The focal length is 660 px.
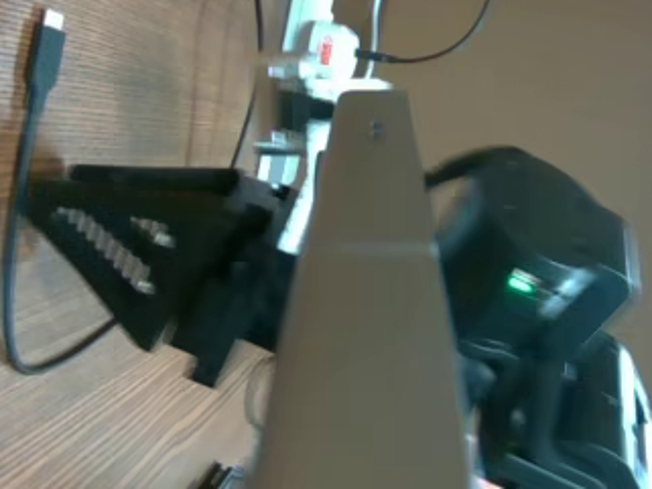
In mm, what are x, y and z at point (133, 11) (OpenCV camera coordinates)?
(-93, -113, 325)

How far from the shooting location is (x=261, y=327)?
25.7cm

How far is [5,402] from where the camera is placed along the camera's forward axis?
1.026 feet

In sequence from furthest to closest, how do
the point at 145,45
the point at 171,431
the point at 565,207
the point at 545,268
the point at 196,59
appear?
the point at 171,431, the point at 196,59, the point at 145,45, the point at 565,207, the point at 545,268

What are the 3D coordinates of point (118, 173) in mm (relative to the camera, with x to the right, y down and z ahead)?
(-92, -32, 302)

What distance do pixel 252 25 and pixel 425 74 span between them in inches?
21.22

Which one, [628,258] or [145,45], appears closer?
[628,258]

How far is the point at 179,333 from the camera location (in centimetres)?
25.7

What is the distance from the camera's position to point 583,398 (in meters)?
0.27

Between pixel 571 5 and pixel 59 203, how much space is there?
86.1 cm

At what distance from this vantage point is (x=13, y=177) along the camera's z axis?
27.5 cm

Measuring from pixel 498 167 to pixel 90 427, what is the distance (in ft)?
0.99

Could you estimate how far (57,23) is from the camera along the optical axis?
0.27 m

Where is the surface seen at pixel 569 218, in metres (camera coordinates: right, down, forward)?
(0.086, -0.009, 0.227)

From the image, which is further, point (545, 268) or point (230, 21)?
point (230, 21)

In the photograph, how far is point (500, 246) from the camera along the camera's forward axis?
0.696 ft

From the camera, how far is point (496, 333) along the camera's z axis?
0.23 m

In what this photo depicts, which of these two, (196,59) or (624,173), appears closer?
(196,59)

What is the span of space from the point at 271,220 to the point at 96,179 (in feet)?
0.31

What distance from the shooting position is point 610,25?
0.91 m

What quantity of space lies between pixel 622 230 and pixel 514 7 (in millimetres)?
797

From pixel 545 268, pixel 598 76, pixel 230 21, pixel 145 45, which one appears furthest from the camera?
pixel 598 76

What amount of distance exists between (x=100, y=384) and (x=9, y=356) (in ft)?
0.34
